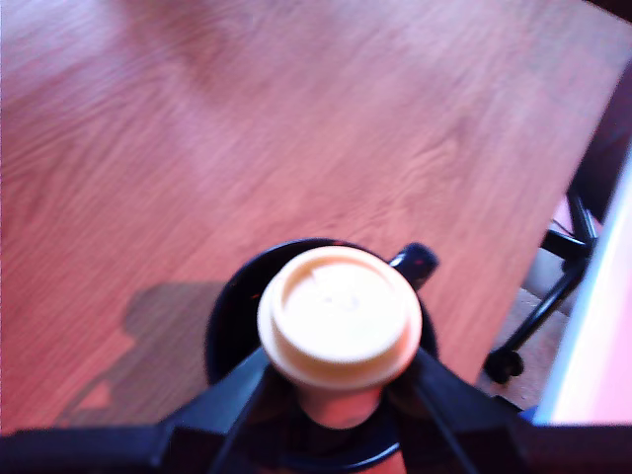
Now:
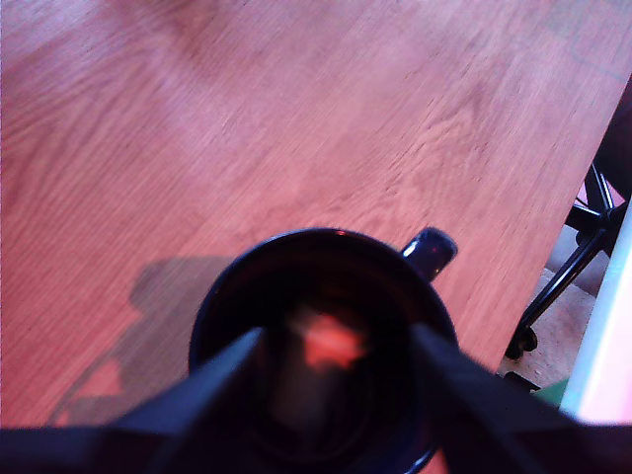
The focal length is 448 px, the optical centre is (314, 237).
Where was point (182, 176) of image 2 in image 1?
[191, 192]
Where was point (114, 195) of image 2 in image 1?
[128, 207]
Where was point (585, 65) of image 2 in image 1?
[560, 104]
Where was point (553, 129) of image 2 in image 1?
[530, 161]
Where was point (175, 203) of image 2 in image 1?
[184, 217]
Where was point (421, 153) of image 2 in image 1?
[410, 178]
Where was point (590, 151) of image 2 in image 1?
[563, 182]
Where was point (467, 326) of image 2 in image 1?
[450, 337]
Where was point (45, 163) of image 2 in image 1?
[65, 177]
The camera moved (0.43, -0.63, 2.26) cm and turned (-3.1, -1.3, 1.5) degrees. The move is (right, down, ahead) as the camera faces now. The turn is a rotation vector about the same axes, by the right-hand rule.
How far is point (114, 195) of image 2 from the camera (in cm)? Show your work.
Same point in image 1: (128, 207)
Lens distortion: small
Corrected for the turn = (128, 207) rotated by (3.1, 1.3, -1.5) degrees = (138, 188)
Disparity in x = 138 - 114 = 24 px
Pixels from centre = 138 - 314 = -176 px
Depth = (focal length * move right - pixels from centre * move ahead) / disparity = (448 * 0.43 - (-176) * 2.26) / 24 = (192.64 - (-397.76)) / 24 = 590.4 / 24 = 24.6 cm
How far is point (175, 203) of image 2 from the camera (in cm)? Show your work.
Same point in image 1: (184, 217)
Lens distortion: small
Corrected for the turn = (184, 217) rotated by (3.1, 1.3, -1.5) degrees = (194, 196)
Disparity in x = 194 - 175 = 19 px
Pixels from centre = 194 - 314 = -120 px
Depth = (focal length * move right - pixels from centre * move ahead) / disparity = (448 * 0.43 - (-120) * 2.26) / 19 = (192.64 - (-271.2)) / 19 = 463.84 / 19 = 24.4 cm
